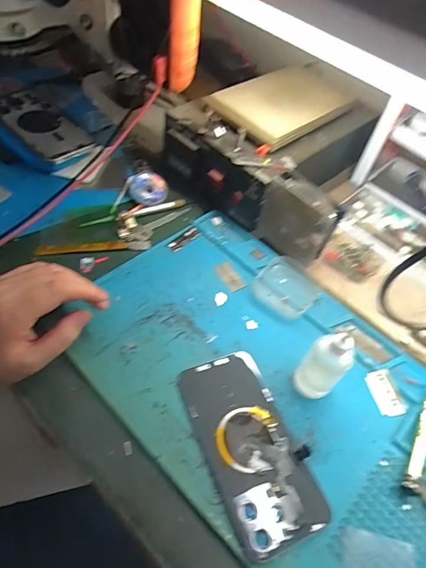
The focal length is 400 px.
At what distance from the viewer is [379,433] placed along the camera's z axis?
355 millimetres

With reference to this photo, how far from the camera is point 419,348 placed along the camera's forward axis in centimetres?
42.4

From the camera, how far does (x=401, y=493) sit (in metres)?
0.325

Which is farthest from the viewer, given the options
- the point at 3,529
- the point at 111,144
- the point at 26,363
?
the point at 3,529

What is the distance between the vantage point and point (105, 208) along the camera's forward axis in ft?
1.549

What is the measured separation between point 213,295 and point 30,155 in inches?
11.70

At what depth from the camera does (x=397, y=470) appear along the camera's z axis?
1.101ft

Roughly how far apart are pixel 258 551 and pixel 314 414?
0.395 feet

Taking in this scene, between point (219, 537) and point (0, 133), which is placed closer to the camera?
point (219, 537)

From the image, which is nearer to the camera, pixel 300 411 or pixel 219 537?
pixel 219 537

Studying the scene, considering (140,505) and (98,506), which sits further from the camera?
(98,506)

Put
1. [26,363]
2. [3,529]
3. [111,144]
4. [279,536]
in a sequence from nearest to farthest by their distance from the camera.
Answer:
1. [279,536]
2. [26,363]
3. [111,144]
4. [3,529]

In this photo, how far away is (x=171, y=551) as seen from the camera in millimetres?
284

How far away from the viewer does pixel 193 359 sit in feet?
1.229

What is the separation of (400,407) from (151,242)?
1.015ft

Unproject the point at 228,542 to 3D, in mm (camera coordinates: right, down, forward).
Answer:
(11, 188, 288)

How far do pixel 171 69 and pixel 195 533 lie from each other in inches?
15.93

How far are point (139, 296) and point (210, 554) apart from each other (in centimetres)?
23.4

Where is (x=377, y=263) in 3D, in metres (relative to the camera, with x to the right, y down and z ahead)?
(0.200, -0.025, 0.481)

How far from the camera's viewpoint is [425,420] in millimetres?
356

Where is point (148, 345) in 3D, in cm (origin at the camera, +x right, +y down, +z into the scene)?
(-6.2, 5.9, 38.0)

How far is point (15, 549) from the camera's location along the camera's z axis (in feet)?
1.637

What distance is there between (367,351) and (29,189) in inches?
17.53
